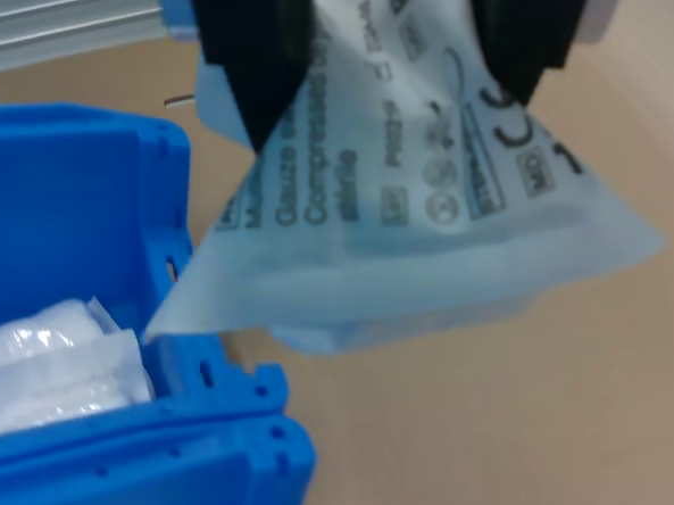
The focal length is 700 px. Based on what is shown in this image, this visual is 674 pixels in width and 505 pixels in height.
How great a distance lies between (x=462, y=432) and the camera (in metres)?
0.331

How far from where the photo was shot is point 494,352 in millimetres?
358

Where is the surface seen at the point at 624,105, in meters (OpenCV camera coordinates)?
(0.195, -0.100, 0.477)

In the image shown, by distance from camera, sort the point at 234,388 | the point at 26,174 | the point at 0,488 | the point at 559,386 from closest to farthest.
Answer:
the point at 0,488 → the point at 234,388 → the point at 26,174 → the point at 559,386

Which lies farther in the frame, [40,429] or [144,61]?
[144,61]

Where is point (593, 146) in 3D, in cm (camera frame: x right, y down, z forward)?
(16.6, -6.9, 45.2)

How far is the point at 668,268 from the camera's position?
38.8 centimetres

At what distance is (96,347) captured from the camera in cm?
31.4

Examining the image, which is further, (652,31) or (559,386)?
(652,31)

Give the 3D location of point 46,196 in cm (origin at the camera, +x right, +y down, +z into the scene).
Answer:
(-12.7, -2.5, 31.0)

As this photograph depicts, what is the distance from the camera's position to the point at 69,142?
29.4cm

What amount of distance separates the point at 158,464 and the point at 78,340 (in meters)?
0.137

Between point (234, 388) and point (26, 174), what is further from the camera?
point (26, 174)

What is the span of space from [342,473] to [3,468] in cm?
16.8

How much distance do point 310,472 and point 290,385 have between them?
0.129 meters

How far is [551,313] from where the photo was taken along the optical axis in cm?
37.2

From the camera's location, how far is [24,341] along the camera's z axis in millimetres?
313

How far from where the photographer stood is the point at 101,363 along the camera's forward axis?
1.027 ft

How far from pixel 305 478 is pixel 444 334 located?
159 millimetres

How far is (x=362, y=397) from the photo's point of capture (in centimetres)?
34.4

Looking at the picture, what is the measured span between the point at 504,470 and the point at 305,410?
0.096m

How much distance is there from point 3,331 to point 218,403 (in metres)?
0.151

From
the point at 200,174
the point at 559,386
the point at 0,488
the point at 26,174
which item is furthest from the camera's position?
the point at 200,174
